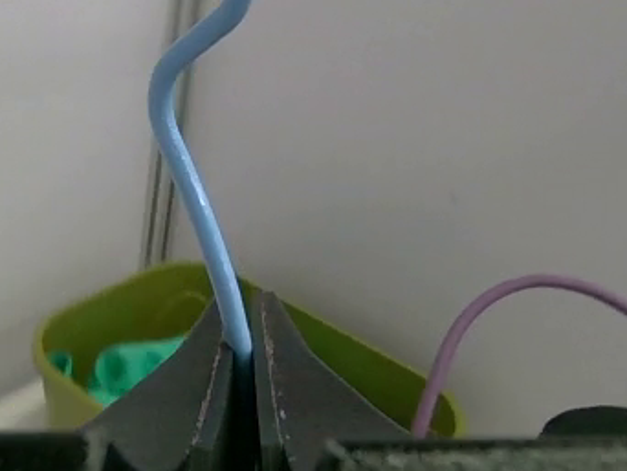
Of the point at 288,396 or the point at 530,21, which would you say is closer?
the point at 288,396

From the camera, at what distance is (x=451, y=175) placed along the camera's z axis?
2.438 feet

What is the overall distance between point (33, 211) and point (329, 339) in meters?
0.363

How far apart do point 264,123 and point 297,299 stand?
223mm

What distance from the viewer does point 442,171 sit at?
74.7 centimetres

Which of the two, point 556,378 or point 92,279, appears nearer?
point 556,378

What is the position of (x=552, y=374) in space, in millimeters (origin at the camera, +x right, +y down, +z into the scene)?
(239, 140, 745)

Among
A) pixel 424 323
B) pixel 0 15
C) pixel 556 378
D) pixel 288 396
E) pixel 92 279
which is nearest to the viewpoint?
pixel 288 396

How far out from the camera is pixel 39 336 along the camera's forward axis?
2.194ft

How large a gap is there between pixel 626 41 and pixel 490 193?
0.183 m

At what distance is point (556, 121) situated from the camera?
66.9 cm

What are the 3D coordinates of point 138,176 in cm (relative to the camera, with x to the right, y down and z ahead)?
(-22.9, -7.6, 92.3)

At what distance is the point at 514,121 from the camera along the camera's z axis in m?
0.691

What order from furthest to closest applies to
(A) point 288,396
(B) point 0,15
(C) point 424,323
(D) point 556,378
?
1. (C) point 424,323
2. (D) point 556,378
3. (B) point 0,15
4. (A) point 288,396

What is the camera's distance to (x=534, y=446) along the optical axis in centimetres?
3.5

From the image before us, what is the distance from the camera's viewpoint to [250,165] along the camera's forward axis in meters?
0.888

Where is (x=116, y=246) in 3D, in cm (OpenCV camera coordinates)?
(-26.2, 1.5, 93.8)

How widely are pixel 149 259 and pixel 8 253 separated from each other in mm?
252

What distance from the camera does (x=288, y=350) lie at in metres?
0.109

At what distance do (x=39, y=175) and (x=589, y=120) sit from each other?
1.843 feet

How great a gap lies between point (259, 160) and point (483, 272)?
299mm

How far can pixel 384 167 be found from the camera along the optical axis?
78.3 centimetres

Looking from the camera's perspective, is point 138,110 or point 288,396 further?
point 138,110
